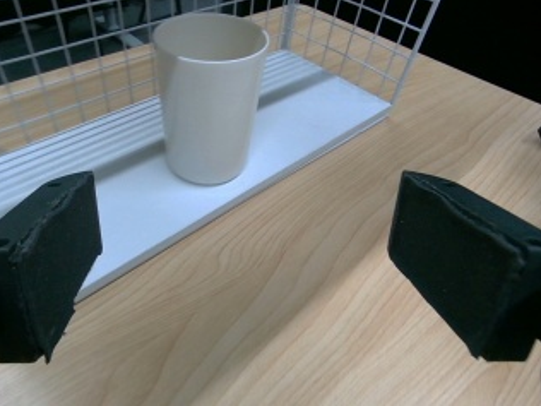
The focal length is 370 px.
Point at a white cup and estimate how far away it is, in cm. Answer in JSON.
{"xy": [209, 45], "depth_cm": 26.5}
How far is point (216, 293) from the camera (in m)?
0.24
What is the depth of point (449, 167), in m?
0.34
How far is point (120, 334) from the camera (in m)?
0.22
